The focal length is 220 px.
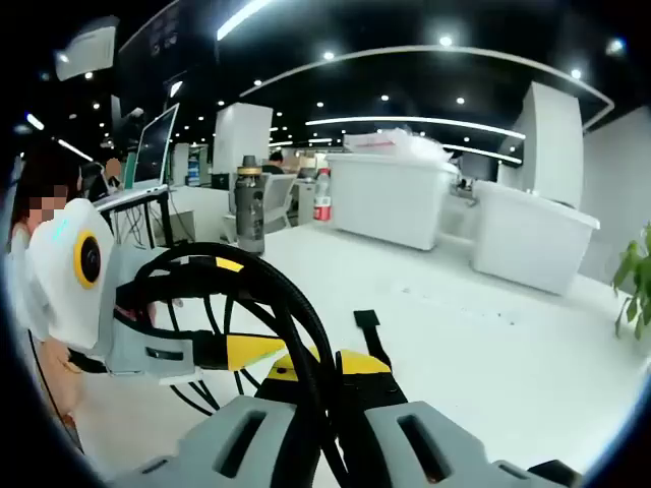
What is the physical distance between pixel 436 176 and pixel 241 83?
14.109 feet

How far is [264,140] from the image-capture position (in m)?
4.095

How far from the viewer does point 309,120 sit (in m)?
4.695

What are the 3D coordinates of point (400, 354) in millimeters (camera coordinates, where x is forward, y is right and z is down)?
(237, 79, 138)

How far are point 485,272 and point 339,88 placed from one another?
4140 millimetres

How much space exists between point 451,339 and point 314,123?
5.406 metres

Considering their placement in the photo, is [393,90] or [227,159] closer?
[393,90]

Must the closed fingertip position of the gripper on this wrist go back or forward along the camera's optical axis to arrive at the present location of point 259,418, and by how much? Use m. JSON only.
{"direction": "back", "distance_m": 0.081}

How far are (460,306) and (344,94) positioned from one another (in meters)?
4.385

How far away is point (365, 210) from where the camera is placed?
2.173ft

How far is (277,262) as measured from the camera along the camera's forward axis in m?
0.473

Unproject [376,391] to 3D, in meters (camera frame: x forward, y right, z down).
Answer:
(0.063, 0.014, 0.053)

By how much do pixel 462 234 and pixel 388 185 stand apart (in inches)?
22.31

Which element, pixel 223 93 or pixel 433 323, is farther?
pixel 223 93

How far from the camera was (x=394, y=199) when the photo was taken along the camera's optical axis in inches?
23.36

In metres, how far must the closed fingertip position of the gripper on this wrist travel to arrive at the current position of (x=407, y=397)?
0.129

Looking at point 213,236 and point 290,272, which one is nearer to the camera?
point 290,272

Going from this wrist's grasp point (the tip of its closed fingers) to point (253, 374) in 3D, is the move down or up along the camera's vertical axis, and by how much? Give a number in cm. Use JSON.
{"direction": "down", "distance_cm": 8.7}

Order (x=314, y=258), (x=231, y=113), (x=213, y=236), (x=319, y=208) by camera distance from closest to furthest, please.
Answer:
(x=314, y=258) → (x=319, y=208) → (x=213, y=236) → (x=231, y=113)

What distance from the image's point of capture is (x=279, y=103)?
397.4cm

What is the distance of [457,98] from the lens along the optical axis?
269.4 centimetres

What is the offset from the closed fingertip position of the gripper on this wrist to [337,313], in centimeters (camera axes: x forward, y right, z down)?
(18.8, -1.1, 5.0)

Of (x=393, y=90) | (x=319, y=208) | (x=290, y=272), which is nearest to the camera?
(x=290, y=272)

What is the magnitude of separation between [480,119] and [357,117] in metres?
2.756

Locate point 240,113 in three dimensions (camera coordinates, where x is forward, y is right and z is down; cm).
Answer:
(352.3, -199.5, -271.2)

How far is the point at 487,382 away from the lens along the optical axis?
171 millimetres

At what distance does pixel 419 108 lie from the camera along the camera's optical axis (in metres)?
3.519
